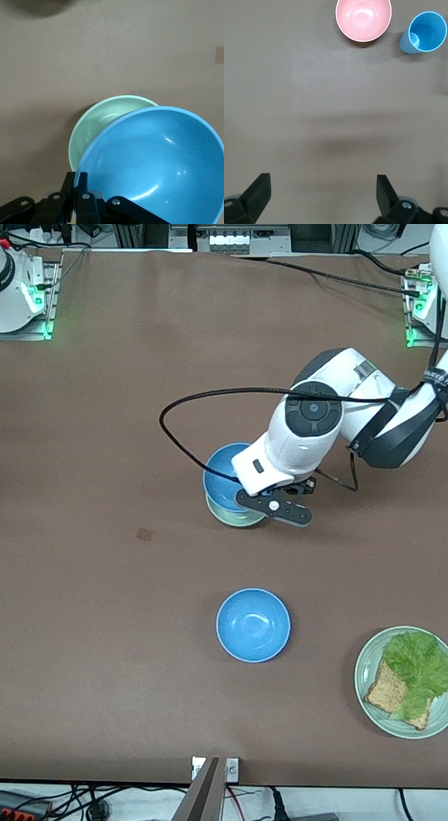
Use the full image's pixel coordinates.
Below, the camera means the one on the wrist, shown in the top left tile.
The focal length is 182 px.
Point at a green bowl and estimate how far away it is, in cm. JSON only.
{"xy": [98, 123], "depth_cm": 23.7}
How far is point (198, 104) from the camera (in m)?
0.279
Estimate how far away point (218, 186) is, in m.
0.147
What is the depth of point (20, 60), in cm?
23.8
